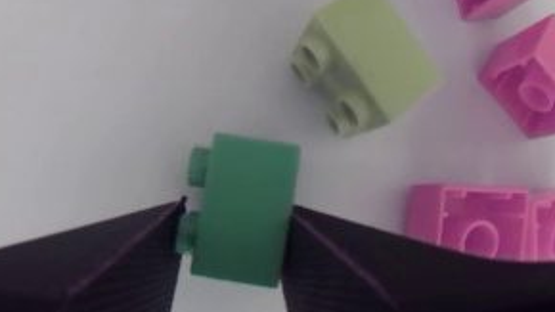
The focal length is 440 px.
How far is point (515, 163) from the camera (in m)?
0.126
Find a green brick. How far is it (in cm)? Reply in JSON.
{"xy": [249, 180], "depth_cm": 9.5}
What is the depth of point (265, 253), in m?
0.091
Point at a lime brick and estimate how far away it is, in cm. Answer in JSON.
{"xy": [368, 60], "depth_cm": 9.8}
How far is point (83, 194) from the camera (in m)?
0.119
